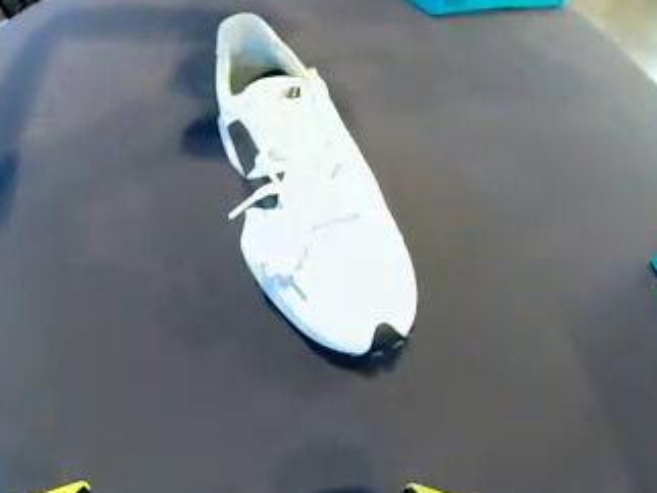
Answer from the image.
sensor-to-shoe located at <311, 190> distance - 29 centimeters
real distance point <25, 477> to the shoe located at <311, 190> - 32 centimeters
point <209, 459> distance to camera - 27 centimeters
point <531, 386> depth from viewpoint - 29 centimeters
measured depth of point <519, 347> - 31 centimeters
Euclidean point <531, 386>–point <139, 253> - 34 centimeters
point <139, 253> depth from viewpoint - 35 centimeters
distance from camera to point <25, 477> - 25 centimeters
